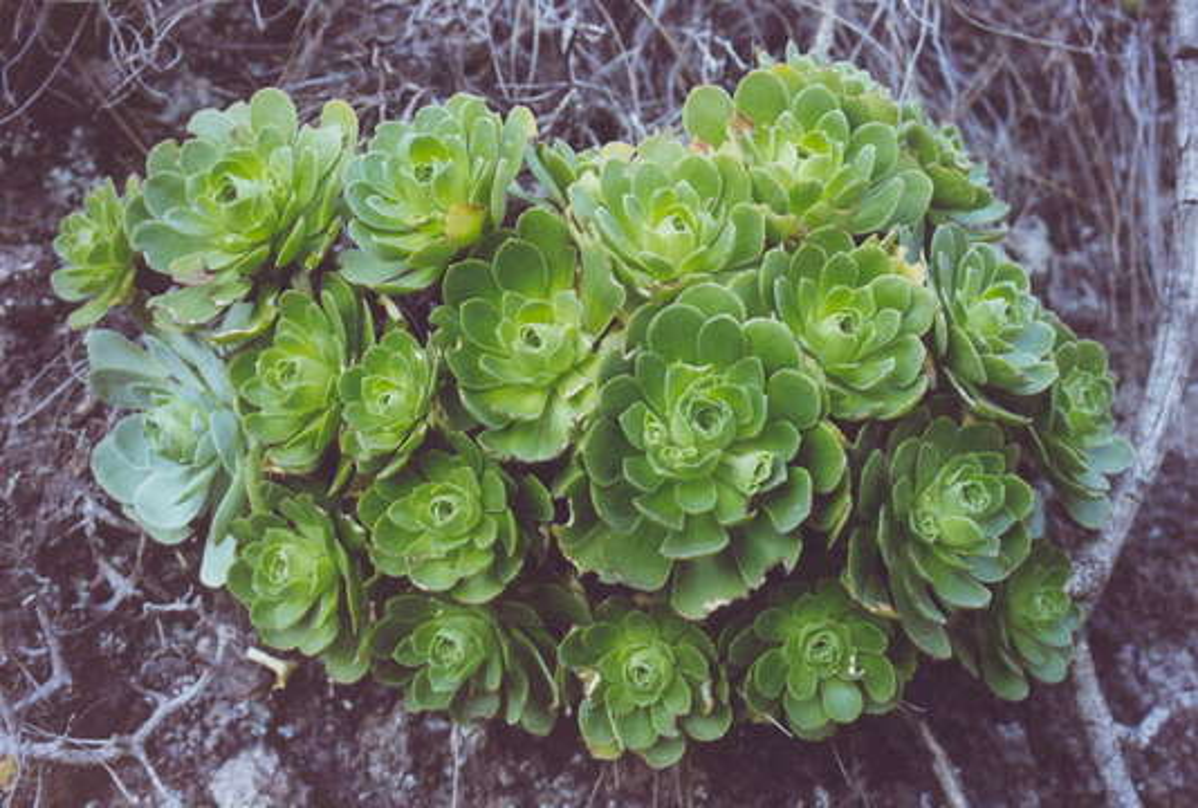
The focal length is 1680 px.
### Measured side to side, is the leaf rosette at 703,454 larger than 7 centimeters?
Yes

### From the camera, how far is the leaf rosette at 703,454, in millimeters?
806 millimeters

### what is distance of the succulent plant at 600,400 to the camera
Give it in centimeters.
81.0 centimeters

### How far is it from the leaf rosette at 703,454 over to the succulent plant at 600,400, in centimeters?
5.6 centimeters

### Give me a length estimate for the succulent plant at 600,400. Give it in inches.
21.4 inches

